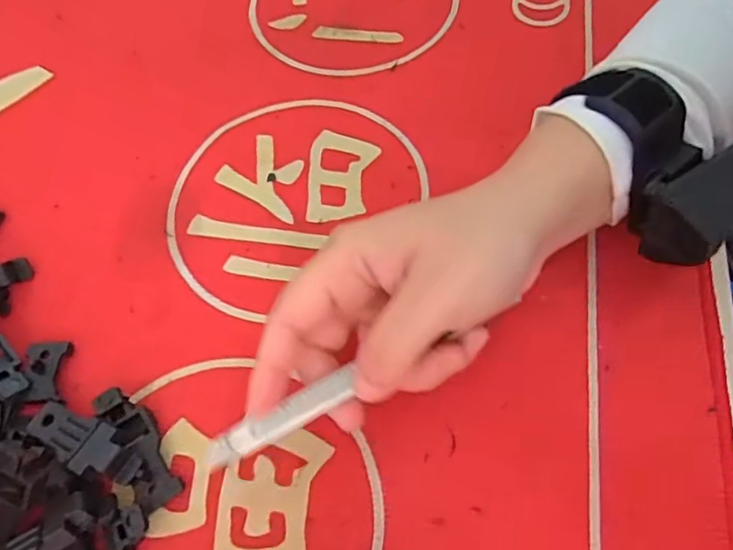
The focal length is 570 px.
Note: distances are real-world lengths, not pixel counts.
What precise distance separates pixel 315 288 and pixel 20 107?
278 mm

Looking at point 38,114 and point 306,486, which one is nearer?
point 306,486

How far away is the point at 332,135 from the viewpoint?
33.3cm

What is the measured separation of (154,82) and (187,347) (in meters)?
0.19

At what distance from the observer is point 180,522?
0.814 feet

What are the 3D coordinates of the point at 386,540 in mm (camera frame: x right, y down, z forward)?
(9, 107, 232)

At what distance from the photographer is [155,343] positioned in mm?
289

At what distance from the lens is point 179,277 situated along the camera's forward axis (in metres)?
0.30

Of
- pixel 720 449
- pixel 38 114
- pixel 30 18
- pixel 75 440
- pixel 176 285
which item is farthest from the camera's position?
pixel 30 18

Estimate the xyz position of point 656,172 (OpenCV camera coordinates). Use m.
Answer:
(0.127, -0.045, 0.241)

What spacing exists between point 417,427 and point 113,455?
0.12 m

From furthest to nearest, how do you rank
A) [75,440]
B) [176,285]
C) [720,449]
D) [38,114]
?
[38,114] > [176,285] > [75,440] > [720,449]

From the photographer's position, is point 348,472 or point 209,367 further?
point 209,367

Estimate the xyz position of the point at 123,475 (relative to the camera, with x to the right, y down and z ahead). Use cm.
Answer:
(-10.0, 8.3, 25.0)

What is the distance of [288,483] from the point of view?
24.9 cm

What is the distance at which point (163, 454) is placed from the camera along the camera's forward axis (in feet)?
0.86

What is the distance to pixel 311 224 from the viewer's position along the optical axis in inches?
12.20

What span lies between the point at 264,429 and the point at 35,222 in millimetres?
200

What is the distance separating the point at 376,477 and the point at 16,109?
324 mm

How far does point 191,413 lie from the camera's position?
270 mm

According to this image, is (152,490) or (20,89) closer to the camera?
(152,490)

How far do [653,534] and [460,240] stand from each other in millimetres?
140

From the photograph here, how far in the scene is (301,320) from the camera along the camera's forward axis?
226mm
